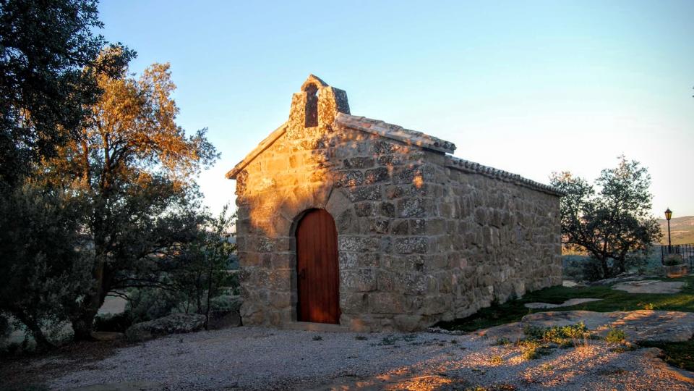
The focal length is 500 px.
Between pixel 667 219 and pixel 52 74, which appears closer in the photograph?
pixel 52 74

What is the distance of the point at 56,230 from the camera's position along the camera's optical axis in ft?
27.5

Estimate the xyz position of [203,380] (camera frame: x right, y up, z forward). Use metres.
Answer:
(-1.71, -2.20, 5.93)

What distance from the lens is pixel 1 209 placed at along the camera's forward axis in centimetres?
789

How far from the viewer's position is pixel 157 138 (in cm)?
1211

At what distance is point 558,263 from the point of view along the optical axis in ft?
50.4

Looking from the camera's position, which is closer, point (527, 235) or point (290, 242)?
point (290, 242)

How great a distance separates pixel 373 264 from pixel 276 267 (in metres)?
2.19

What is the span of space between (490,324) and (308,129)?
485cm

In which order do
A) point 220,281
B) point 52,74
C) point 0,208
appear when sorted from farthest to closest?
point 220,281 > point 0,208 > point 52,74

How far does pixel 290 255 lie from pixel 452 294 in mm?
3135

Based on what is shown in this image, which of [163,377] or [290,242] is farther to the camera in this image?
[290,242]

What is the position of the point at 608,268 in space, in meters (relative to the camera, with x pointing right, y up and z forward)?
(11.70, -3.25, 22.31)

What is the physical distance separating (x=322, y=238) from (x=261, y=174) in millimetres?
2020

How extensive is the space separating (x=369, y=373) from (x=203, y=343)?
3.95m

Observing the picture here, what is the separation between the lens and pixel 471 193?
32.6 ft

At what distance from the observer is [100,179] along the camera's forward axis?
37.0ft

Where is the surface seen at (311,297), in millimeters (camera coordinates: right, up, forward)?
(-686, -1961, 9555)

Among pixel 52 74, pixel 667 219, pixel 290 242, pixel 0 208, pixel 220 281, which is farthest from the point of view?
pixel 667 219

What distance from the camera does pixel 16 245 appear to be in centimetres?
782

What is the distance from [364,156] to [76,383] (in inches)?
215

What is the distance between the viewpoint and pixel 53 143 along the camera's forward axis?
21.1 ft

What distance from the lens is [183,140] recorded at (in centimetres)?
1248
